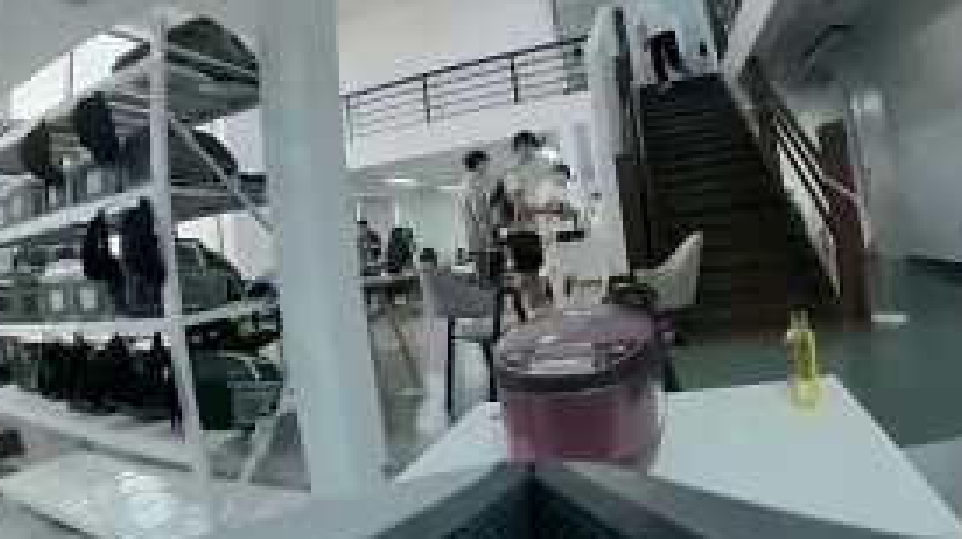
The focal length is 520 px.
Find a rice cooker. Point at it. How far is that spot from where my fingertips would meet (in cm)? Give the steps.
Where the fingertips would meet: at (551, 446), depth ~ 11.0 cm
Rice cooker: at (578, 386), depth ~ 66.4 cm
Ahead = object depth - fingertip depth = 66.4 - 11.0 = 55.4 cm
Right of the fingertips ~ 7.6 cm
Down from the fingertips ~ 18.6 cm
Straight-line distance = sqrt(ahead**2 + right**2 + down**2) = sqrt(55.4**2 + 7.6**2 + 18.6**2) = 58.9 cm
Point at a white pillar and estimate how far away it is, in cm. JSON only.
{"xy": [309, 201], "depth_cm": 180.4}
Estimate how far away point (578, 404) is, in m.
0.667
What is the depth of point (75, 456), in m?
2.508
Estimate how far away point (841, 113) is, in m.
5.675
